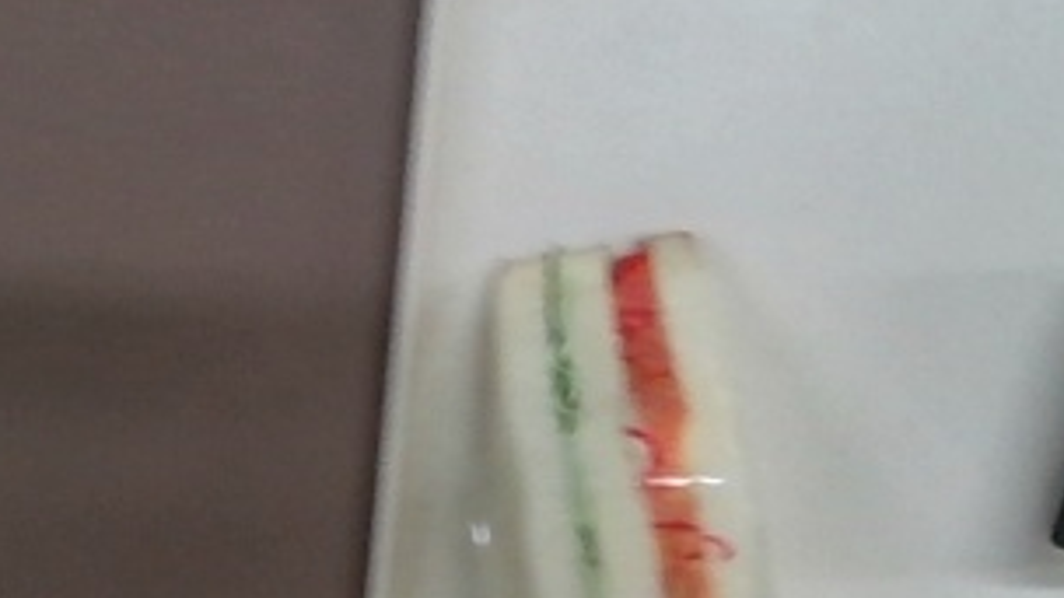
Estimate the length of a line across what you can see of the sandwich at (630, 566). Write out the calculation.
Real size ≈ 6.2 cm
Endpoints: (484, 566), (761, 566)
Apparent size = 761 - 484 = 277 px
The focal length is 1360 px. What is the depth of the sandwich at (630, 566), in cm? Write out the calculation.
Distance from the camera = focal length · real size / apparent size = 1360 · 6.2 / 277 = 30.4 cm
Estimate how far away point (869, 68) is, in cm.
32.0
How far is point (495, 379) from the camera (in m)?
0.33
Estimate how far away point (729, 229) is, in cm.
33.1
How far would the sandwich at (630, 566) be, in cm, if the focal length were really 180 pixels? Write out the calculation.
Distance from the camera = focal length · real size / apparent size = 180 · 6.2 / 277 = 4.0 cm
